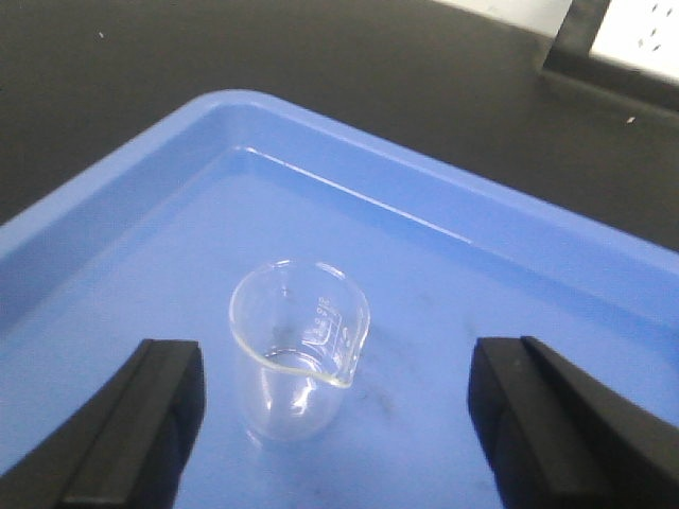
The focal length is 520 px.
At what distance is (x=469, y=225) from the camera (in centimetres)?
30.9

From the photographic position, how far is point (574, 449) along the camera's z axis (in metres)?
0.084

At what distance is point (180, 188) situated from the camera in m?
0.313

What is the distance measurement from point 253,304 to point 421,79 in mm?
325

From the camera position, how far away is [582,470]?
0.260 feet

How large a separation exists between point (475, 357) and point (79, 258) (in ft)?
0.716

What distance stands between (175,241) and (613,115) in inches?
15.80

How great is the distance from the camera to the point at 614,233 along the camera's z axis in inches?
11.51

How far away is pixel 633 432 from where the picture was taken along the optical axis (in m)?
0.077

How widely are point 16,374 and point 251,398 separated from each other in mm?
100

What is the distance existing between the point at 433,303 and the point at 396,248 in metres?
0.041

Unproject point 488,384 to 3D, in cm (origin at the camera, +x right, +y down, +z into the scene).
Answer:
(2.8, 2.8, 10.1)

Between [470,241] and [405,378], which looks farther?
[470,241]

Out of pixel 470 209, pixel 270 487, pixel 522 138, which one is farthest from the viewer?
pixel 522 138

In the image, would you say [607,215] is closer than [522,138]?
Yes

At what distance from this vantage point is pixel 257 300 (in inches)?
8.08

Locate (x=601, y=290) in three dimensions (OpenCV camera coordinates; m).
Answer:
(0.145, 0.029, 0.298)

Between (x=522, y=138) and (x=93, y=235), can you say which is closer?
(x=93, y=235)

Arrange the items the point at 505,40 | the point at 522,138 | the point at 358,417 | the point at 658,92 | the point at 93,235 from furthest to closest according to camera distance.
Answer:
the point at 505,40 > the point at 658,92 > the point at 522,138 > the point at 93,235 > the point at 358,417

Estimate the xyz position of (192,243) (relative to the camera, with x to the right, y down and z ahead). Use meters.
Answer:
(-0.081, 0.003, 0.289)

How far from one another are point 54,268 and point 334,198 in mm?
157

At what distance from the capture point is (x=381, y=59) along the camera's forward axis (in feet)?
1.565

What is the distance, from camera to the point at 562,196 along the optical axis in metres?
0.375
